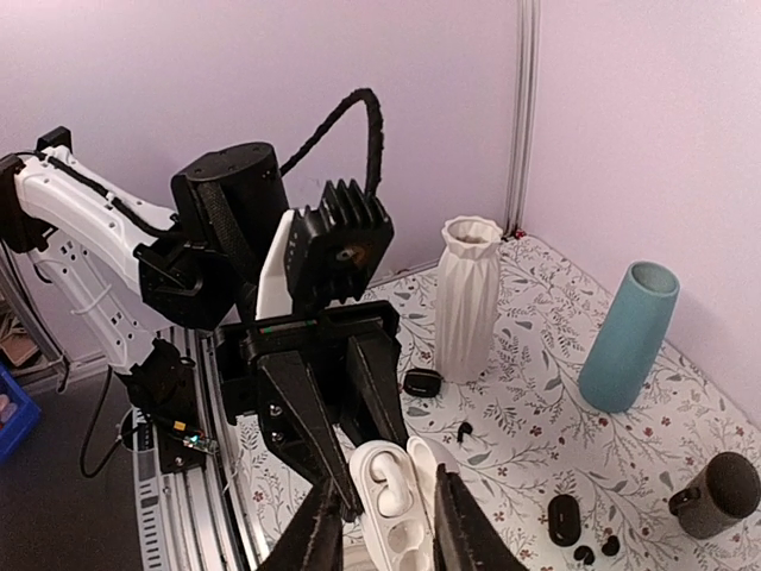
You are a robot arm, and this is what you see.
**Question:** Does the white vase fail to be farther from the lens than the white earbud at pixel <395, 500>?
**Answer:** No.

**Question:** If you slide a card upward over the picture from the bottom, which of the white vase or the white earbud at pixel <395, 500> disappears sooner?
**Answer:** The white earbud.

